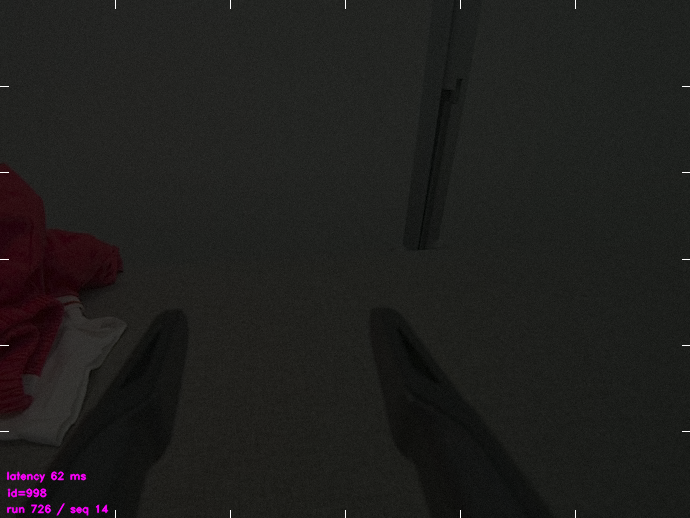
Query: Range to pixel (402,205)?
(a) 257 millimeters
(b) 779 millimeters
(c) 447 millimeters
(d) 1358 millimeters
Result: (b) 779 millimeters
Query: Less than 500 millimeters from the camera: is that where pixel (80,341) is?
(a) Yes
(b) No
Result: (a) Yes
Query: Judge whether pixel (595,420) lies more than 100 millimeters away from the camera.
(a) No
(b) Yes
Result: (b) Yes
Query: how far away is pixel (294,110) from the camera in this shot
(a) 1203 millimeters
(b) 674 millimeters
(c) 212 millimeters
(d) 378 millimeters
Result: (b) 674 millimeters
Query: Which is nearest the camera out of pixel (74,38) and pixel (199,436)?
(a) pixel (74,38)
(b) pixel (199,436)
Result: (b) pixel (199,436)
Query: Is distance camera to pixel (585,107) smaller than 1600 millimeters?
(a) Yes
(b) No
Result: (a) Yes
